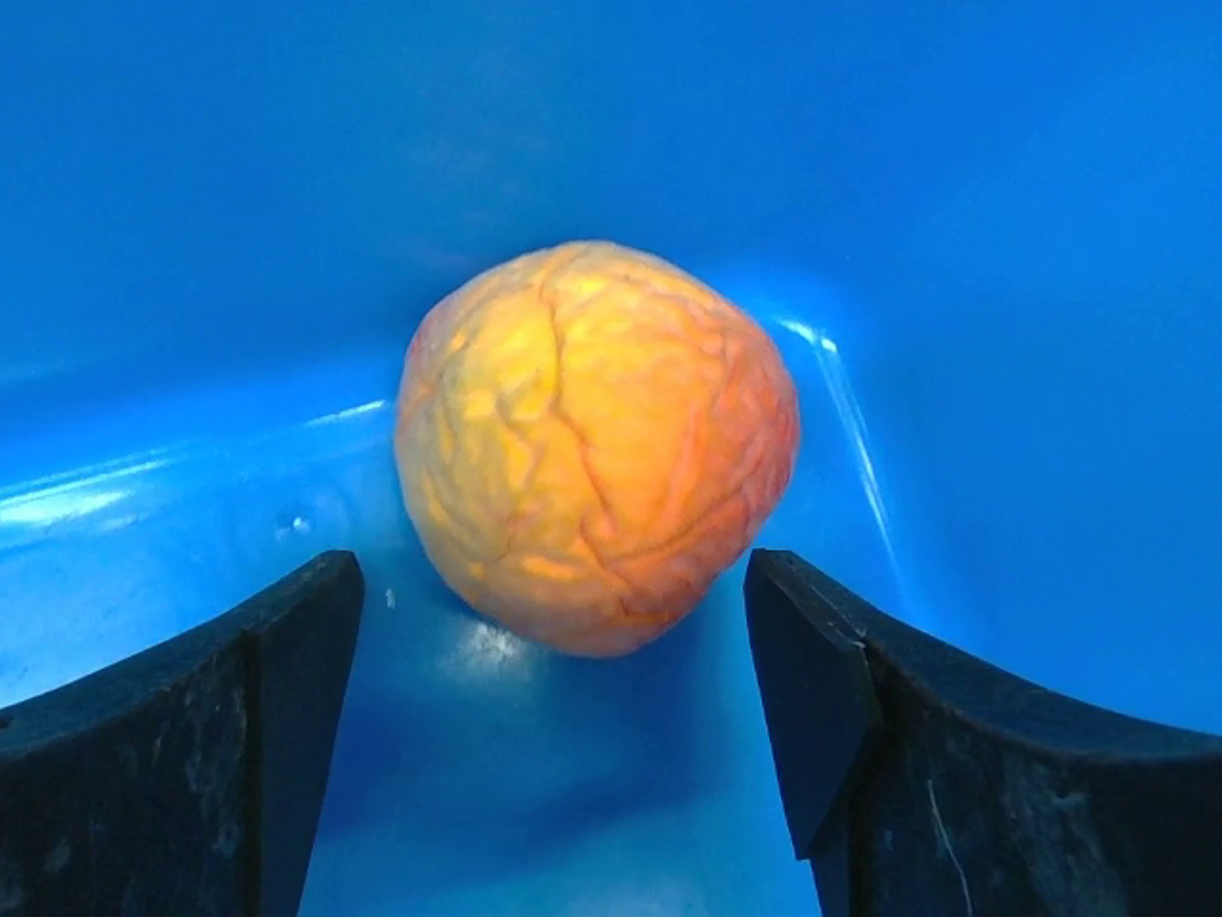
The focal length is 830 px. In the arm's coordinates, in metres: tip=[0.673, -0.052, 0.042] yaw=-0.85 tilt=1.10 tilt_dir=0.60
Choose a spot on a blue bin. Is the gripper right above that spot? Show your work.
Blue bin: at (189, 333)
Where the gripper would land: (554, 566)
Gap right in the picture ≈ -0.060 m
Gap up in the picture ≈ 0.033 m
Picture right, in the arm's axes = (cos(yaw), sin(yaw)) = (cos(-0.85), sin(-0.85)) = (0.660, -0.751)
Picture up, in the arm's axes = (-sin(yaw), cos(yaw)) = (0.751, 0.660)
Move = gap right × picture right + gap up × picture up = -0.060 × (0.660, -0.751) + 0.033 × (0.751, 0.660) = (-0.015, 0.067) m
Goal = tip + move = (0.673, -0.052) + (-0.015, 0.067) = (0.658, 0.015) m
Distance to move = √((-0.015)² + 0.067²) = 0.069 m
Lined up (within 0.02 m)? 0.069 ≥ 0.02, so no
